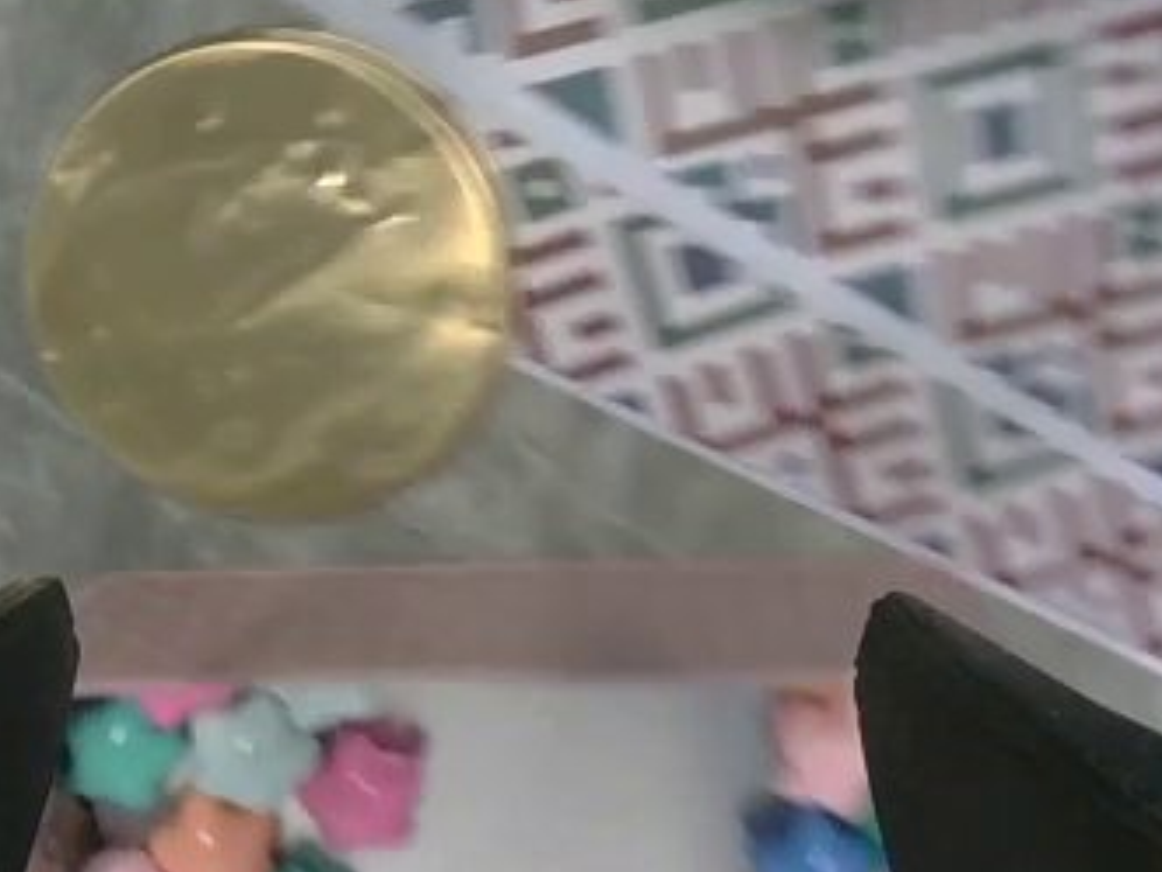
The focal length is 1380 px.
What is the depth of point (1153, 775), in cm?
9.5
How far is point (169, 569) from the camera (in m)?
0.261
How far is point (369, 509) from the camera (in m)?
0.252
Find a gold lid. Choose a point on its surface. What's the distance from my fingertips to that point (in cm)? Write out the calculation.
Where the fingertips would meet: at (454, 622), depth ≈ 14.9 cm
Gold lid: at (271, 232), depth ≈ 23.2 cm
Forward = object depth - fingertip depth = 23.2 - 14.9 = 8.3 cm
Right of the fingertips ≈ -3.4 cm
Down from the fingertips ≈ -5.5 cm
Straight-line distance = sqrt(forward^2 + right^2 + down^2) = sqrt(8.3^2 + (-3.4)^2 + (-5.5)^2) = 10.5 cm
